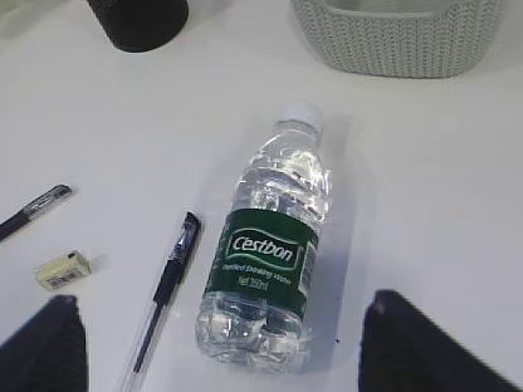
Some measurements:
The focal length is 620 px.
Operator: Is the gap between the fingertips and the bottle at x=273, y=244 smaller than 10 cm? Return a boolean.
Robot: false
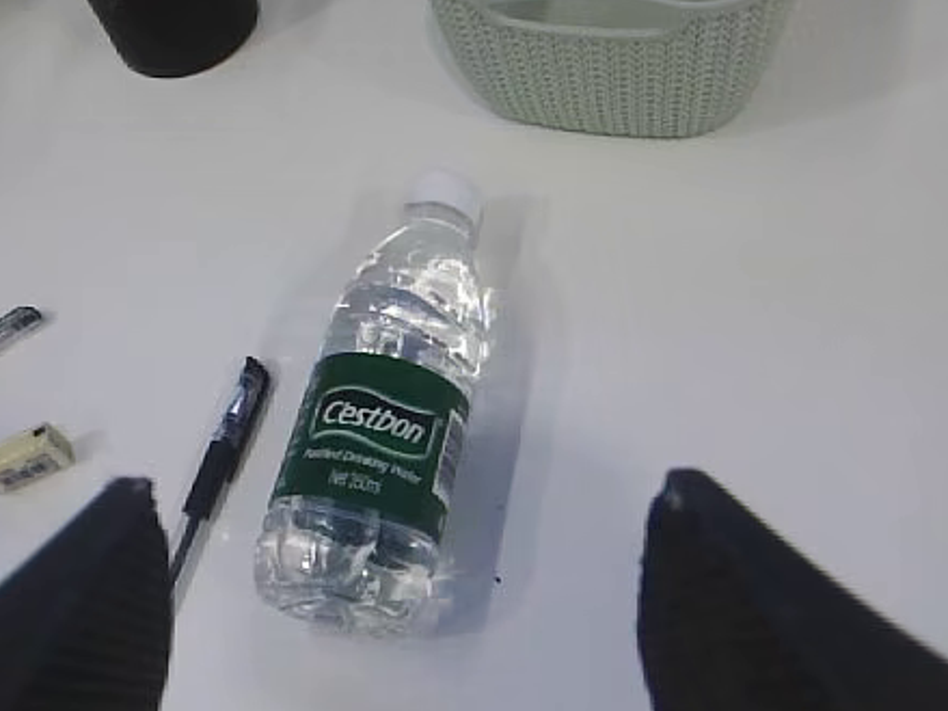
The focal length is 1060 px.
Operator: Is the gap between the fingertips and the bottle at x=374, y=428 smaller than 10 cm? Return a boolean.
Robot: false
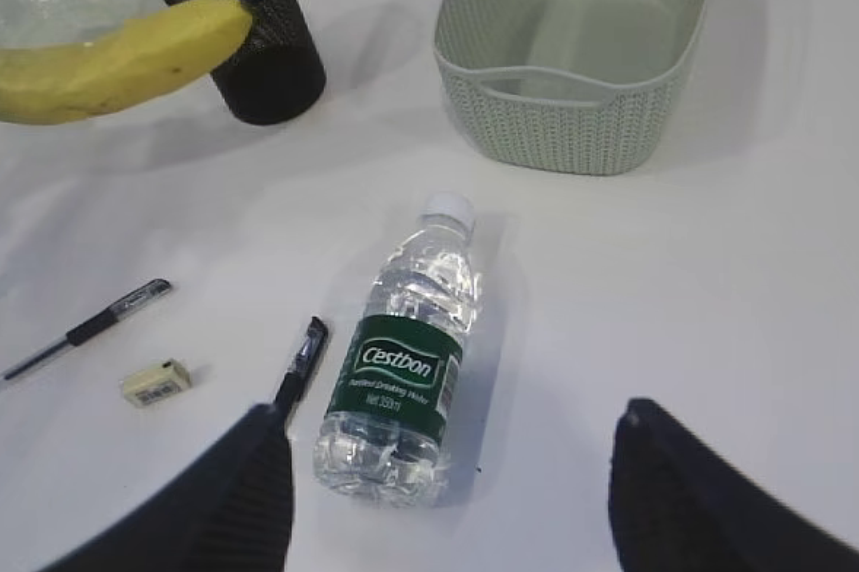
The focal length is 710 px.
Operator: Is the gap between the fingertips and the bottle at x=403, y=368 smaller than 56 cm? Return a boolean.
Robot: true
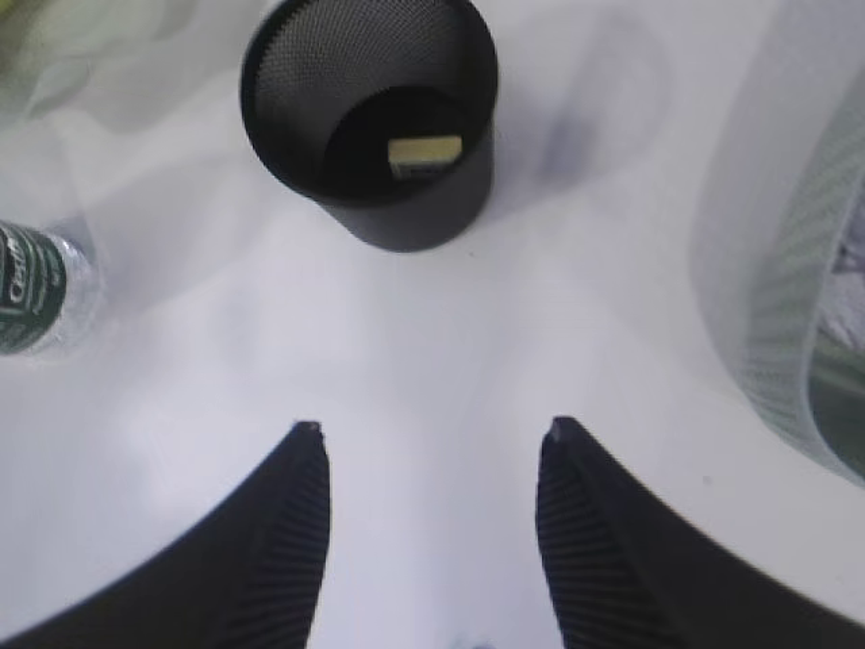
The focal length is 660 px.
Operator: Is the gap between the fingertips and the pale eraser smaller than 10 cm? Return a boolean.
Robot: false
